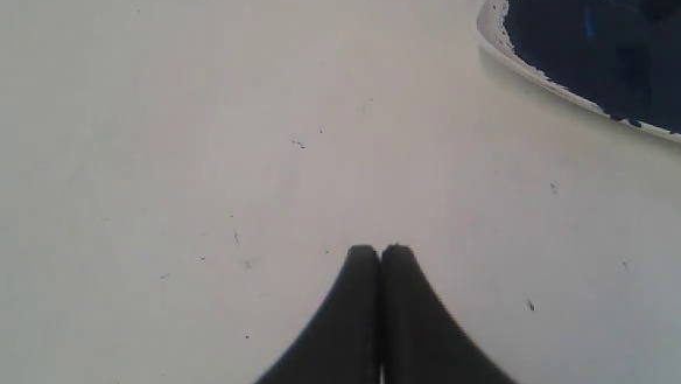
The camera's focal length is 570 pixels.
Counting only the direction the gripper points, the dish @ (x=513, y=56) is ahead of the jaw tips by 10.6 inches.
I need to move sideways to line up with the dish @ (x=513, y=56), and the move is 3.6 inches to the right.
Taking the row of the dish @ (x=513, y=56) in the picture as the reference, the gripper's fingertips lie below it.
